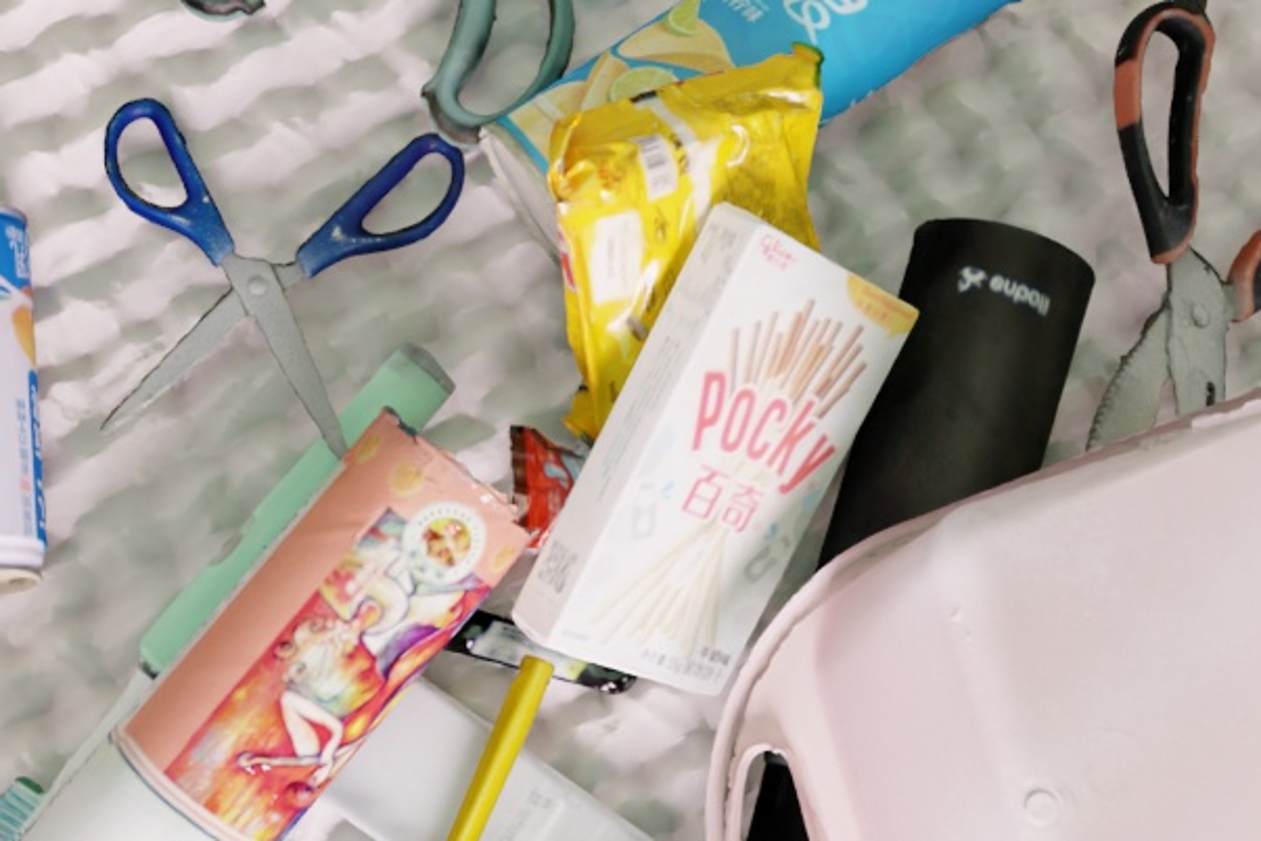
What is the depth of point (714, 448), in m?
0.640
